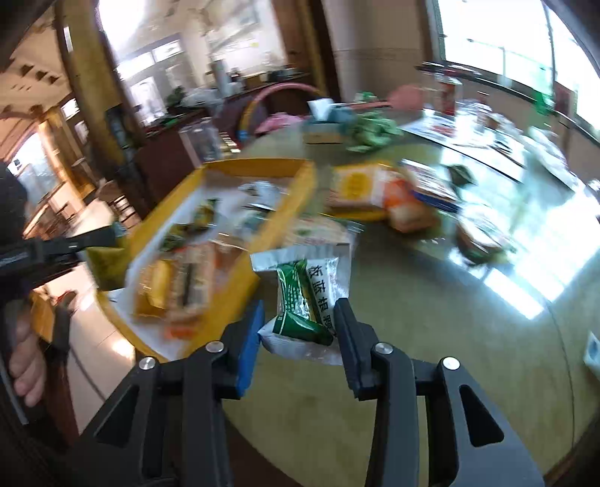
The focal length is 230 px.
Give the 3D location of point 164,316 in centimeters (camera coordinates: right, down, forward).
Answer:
(-15.0, 7.9, 22.0)

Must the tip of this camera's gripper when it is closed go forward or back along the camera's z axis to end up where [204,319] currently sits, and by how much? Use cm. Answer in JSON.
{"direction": "forward", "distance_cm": 4.8}

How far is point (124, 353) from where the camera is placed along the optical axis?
102.7cm

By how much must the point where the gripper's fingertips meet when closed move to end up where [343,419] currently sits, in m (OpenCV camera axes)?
(0.040, 0.120, 0.034)

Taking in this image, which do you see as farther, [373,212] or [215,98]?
[215,98]

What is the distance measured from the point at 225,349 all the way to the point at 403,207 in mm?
252

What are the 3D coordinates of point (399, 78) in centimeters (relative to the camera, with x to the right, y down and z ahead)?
(75.0, -123.3, 123.1)

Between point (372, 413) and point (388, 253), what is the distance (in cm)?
18.9

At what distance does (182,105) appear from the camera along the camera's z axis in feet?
3.355

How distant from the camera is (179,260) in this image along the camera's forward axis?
0.263 meters

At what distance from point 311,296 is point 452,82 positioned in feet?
2.801

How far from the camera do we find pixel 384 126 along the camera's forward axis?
409 mm

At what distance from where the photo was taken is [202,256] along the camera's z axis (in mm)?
258

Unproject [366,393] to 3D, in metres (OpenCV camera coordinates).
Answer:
(0.023, 0.050, 0.064)

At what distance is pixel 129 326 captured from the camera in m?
0.227

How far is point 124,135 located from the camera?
89.0 cm

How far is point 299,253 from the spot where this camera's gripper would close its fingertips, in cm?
3.3

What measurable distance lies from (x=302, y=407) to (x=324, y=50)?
2019 millimetres

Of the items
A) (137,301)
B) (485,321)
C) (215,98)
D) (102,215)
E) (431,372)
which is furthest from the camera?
(102,215)

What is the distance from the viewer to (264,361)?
8.54 inches

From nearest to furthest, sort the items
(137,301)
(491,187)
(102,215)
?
1. (137,301)
2. (491,187)
3. (102,215)

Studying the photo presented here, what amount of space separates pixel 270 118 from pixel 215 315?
0.697 m

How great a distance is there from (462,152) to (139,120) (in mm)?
1391

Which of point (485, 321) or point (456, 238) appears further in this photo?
point (456, 238)

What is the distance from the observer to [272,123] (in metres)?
0.651

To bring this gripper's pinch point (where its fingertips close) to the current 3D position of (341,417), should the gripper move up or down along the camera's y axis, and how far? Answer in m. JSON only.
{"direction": "down", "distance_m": 0.119}

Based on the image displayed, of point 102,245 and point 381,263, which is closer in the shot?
point 102,245
